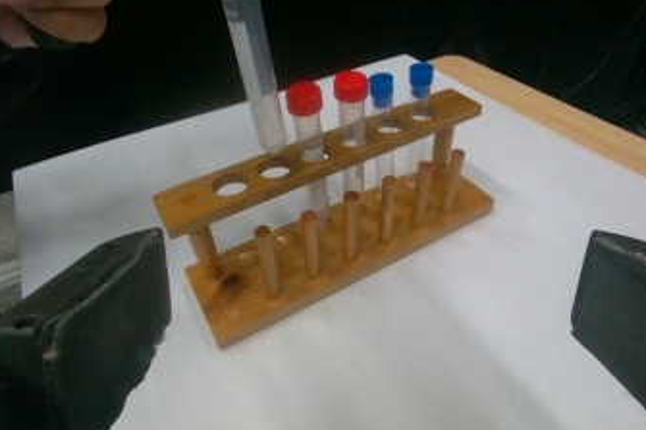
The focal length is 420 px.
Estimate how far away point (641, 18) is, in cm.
118.8
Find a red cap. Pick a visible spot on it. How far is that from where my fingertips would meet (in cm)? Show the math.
Where the fingertips would meet: pixel (360, 246), depth ≈ 11.2 cm
Red cap: pixel (303, 93), depth ≈ 23.7 cm
Forward = object depth - fingertip depth = 23.7 - 11.2 = 12.5 cm
Right of the fingertips ≈ -2.2 cm
Down from the fingertips ≈ -7.9 cm
Total distance = √(forward² + right² + down²) = √(12.5² + (-2.2)² + (-7.9)²) = 14.9 cm
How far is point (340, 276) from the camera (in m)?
0.290
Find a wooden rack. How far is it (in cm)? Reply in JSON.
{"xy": [249, 294], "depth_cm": 28.1}
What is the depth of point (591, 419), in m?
0.227
